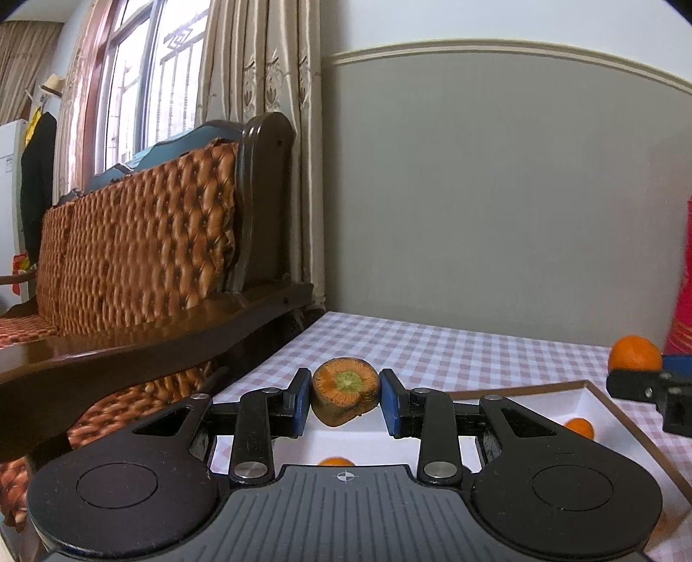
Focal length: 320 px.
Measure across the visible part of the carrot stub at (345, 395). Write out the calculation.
True span ≈ 3.0 cm
Edges: (345, 357), (345, 423)
Span in the image = 423 - 357 = 66 px
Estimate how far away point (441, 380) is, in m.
0.388
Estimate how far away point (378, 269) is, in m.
0.637
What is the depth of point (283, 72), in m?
0.534
